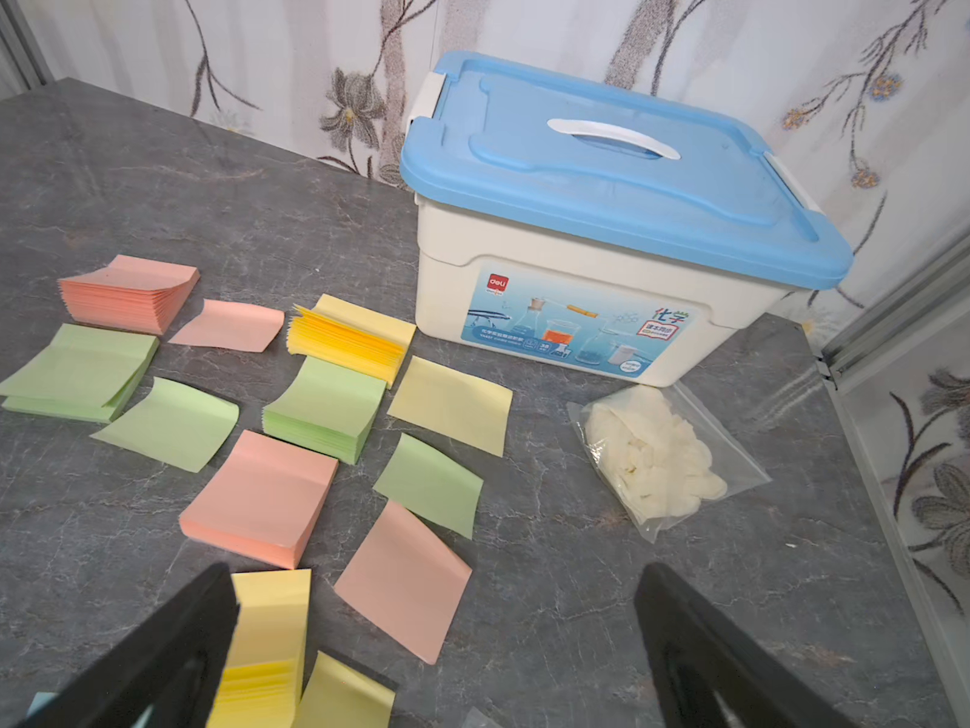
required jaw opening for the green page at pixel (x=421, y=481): 4.8 cm
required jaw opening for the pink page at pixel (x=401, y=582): 7.8 cm
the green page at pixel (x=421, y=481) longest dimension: 7.8 cm
